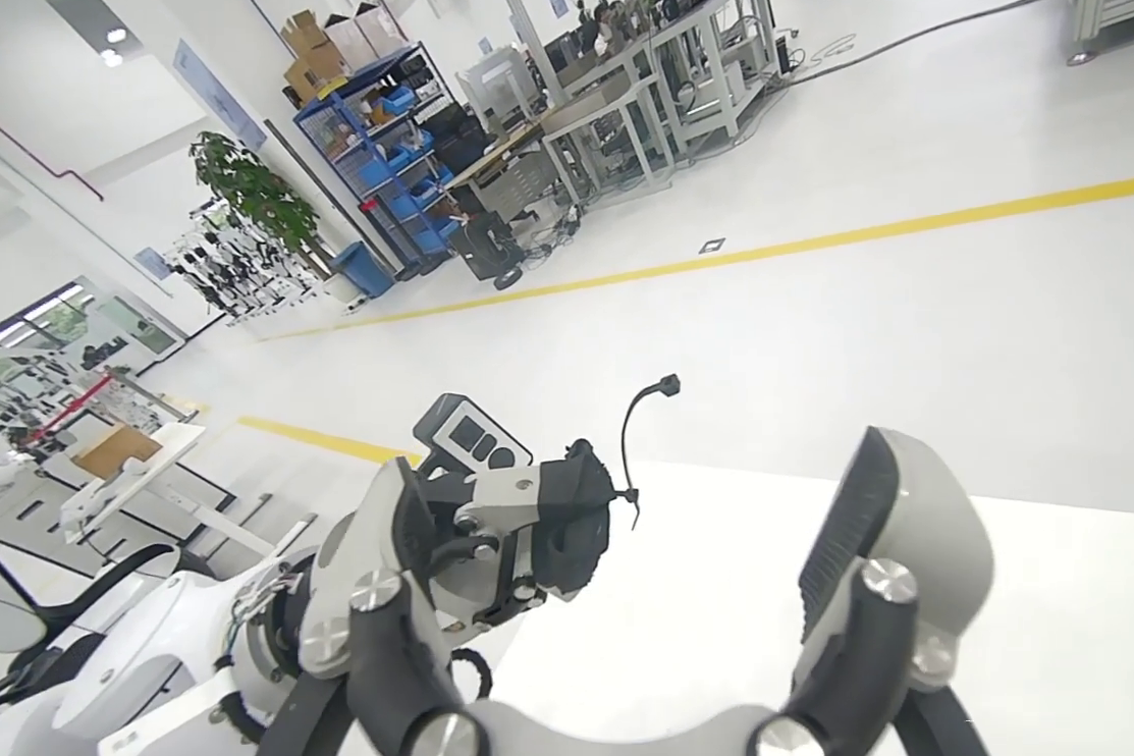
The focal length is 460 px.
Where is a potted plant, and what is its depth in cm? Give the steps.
Position in the image: (227, 166)
Endpoints: (250, 222), (284, 180)
Size in pixels = sqrt((284 - 250)**2 + (222 - 180)**2) = 54 px
Physical size ~ 52.8 cm
Depth = focal length * physical size / size in pixels = 460 * 52.8 / 54 = 449.8 cm
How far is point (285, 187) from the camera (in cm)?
446.8
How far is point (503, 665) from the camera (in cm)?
47.7
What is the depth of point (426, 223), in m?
4.478
